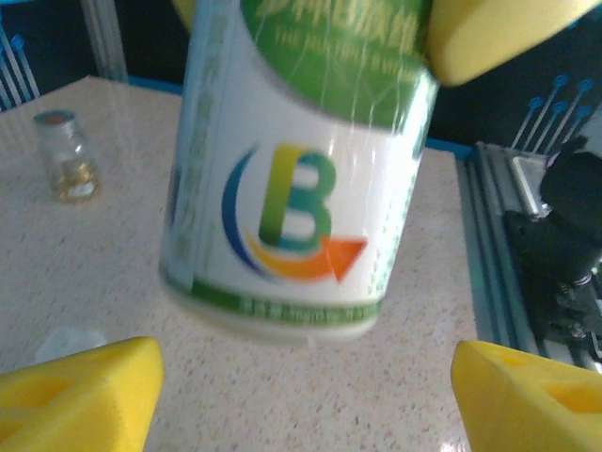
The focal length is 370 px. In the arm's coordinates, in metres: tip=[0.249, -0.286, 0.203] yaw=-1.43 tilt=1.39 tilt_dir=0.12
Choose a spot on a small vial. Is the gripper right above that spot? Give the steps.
Small vial: pixel (66, 155)
Where the gripper would land: (305, 360)
Offset right in the picture ≈ -0.245 m
Offset up in the picture ≈ 0.290 m
Picture right, in the arm's axes = (cos(yaw), sin(yaw)) = (cos(-1.43), sin(-1.43)) = (0.140, -0.990)
Picture up, in the arm's axes = (-sin(yaw), cos(yaw)) = (0.990, 0.140)
Move = offset right * picture right + offset up * picture up = -0.245 * (0.140, -0.990) + 0.290 * (0.990, 0.140) = (0.253, 0.283) m
Target = tip + move = (0.249, -0.286) + (0.253, 0.283) = (0.502, -0.003) m
Length of the move = sqrt(0.253^2 + 0.283^2) = 0.380 m
Lined up (within 0.02 m)? 0.380 >= 0.02, so no
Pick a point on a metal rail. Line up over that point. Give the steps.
Metal rail: pixel (504, 247)
Where the gripper would land: (305, 360)
Offset right in the picture ≈ 0.255 m
Offset up in the picture ≈ 0.282 m
Picture right, in the arm's axes = (cos(yaw), sin(yaw)) = (cos(-1.43), sin(-1.43)) = (0.140, -0.990)
Picture up, in the arm's axes = (-sin(yaw), cos(yaw)) = (0.990, 0.140)
Move = offset right * picture right + offset up * picture up = 0.255 * (0.140, -0.990) + 0.282 * (0.990, 0.140) = (0.315, -0.213) m
Target = tip + move = (0.249, -0.286) + (0.315, -0.213) = (0.564, -0.499) m
Length of the move = sqrt(0.315^2 + (-0.213)^2) = 0.380 m
Lined up already (within 0.02 m)? 0.380 >= 0.02, so no
